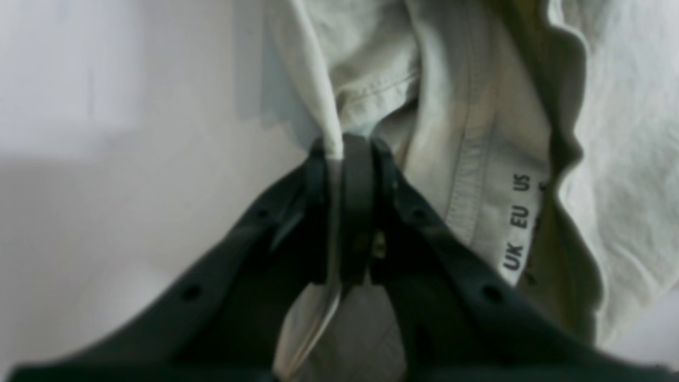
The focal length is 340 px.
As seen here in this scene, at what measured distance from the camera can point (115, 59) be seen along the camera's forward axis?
0.106m

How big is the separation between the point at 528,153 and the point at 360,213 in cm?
8.1

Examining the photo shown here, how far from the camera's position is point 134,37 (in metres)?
0.106

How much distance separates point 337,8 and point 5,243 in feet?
0.425

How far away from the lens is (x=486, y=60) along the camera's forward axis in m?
0.129

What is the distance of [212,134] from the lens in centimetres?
11.6

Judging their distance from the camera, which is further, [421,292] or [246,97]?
[246,97]

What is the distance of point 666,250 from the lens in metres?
0.152

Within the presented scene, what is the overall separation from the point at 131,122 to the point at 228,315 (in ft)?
0.263

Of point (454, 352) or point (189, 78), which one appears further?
point (189, 78)

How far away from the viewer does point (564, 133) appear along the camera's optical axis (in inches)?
5.27

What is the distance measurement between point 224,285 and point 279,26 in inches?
3.35

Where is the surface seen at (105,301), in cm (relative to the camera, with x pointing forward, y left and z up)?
(11.6, 7.8, -3.7)

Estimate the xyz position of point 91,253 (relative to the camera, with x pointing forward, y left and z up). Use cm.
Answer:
(11.3, 8.1, -2.0)

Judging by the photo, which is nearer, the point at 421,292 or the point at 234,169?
the point at 421,292

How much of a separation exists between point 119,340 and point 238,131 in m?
0.079

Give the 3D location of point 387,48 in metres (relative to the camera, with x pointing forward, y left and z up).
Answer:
(0.119, -0.017, 0.050)

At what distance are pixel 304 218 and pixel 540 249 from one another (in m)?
0.110

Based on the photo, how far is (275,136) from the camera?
122 mm

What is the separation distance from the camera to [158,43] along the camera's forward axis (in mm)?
108

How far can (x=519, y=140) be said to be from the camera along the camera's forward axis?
0.131 metres
